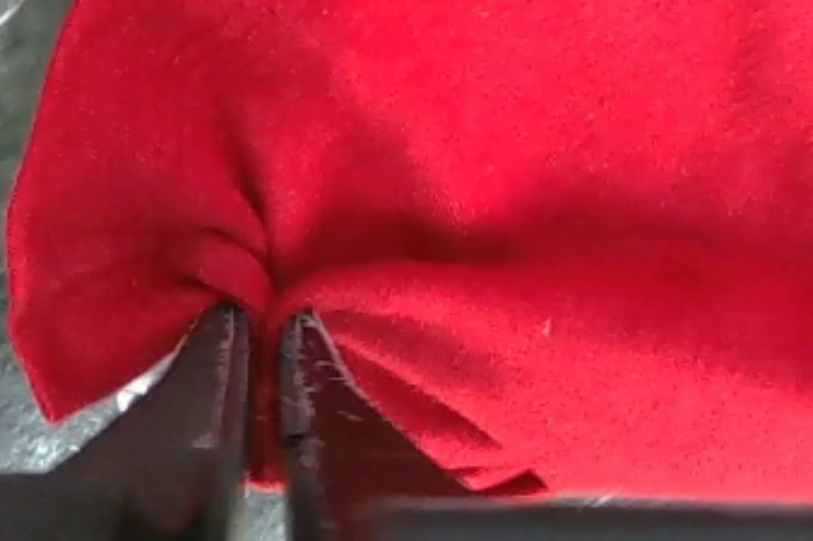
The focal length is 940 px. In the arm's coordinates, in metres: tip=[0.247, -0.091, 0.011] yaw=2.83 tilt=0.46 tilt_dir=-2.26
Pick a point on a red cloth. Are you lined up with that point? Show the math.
Red cloth: pixel (573, 39)
Spot straight below the gripper: (265, 331)
Gap right in the picture ≈ 0.046 m
Gap up in the picture ≈ 0.046 m
Picture right, in the arm's axes = (cos(yaw), sin(yaw)) = (cos(2.83), sin(2.83)) = (-0.952, 0.307)
Picture up, in the arm's axes = (-sin(yaw), cos(yaw)) = (-0.307, -0.952)
Move = gap right × picture right + gap up × picture up = 0.046 × (-0.952, 0.307) + 0.046 × (-0.307, -0.952) = (-0.058, -0.030) m
Goal = tip + move = (0.247, -0.091) + (-0.058, -0.030) = (0.189, -0.121) m
Distance to move = √((-0.058)² + (-0.030)²) = 0.065 m
Lined up (within 0.02 m)? 0.065 ≥ 0.02, so no
